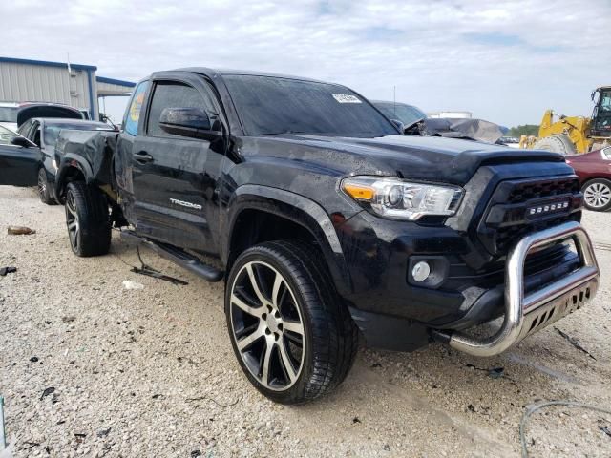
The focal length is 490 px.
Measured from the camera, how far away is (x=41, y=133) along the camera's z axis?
928 cm

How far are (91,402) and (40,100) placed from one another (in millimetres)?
29263

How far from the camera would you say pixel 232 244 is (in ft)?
9.86

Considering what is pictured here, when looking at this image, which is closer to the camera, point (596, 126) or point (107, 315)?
point (107, 315)

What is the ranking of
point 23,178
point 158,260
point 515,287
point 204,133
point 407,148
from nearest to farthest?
1. point 515,287
2. point 407,148
3. point 204,133
4. point 158,260
5. point 23,178

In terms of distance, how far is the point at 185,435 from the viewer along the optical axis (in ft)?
7.80

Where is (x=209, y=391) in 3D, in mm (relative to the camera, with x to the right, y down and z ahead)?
(-536, 910, 2760)

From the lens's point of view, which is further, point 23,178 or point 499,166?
point 23,178

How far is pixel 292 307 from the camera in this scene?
8.52 ft

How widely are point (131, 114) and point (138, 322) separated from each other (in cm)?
190

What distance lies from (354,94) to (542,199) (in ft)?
7.22

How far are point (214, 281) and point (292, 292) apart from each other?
1.05 m

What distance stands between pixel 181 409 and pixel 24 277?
113 inches

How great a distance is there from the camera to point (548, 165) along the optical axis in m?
2.59

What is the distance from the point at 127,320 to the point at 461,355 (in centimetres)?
242

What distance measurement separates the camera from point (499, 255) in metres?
2.21

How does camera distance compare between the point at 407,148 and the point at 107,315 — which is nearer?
the point at 407,148

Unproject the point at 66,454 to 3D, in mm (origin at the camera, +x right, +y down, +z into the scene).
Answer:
(-1073, 1013, 2215)

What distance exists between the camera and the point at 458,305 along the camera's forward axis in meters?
2.13

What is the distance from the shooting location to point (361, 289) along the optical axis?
217 centimetres

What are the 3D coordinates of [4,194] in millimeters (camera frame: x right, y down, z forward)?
(-6141, -710, 10062)

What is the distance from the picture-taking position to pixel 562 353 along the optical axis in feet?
10.8

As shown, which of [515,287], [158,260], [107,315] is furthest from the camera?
[158,260]
